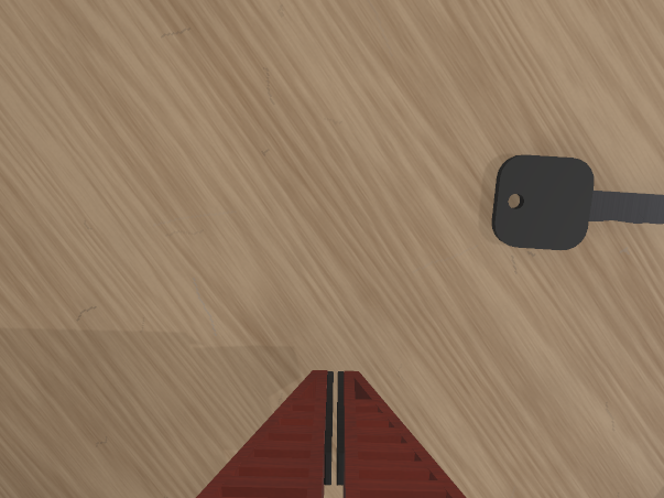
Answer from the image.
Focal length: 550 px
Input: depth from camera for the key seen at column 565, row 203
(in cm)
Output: Roughly 14.2 centimetres
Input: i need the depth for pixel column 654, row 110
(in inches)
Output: Roughly 5.6 inches
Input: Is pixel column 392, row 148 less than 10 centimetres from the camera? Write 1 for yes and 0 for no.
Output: 0
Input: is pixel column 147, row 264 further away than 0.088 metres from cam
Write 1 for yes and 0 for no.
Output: 1
